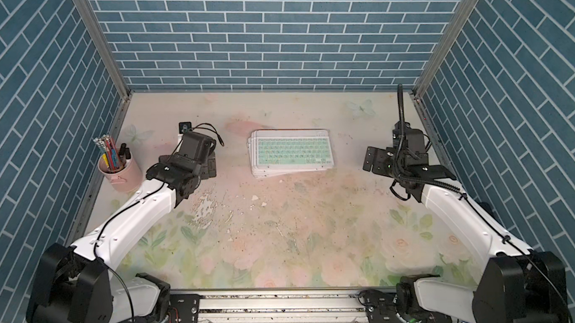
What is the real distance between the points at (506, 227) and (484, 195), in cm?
10.2
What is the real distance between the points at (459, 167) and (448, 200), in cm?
60.0
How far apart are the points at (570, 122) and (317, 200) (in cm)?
61.7
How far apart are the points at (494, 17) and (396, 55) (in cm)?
31.7
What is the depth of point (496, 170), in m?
0.87
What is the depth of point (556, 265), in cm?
41.6
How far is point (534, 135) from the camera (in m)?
0.75
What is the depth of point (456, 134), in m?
1.05
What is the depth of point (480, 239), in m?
0.47
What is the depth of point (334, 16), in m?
1.03
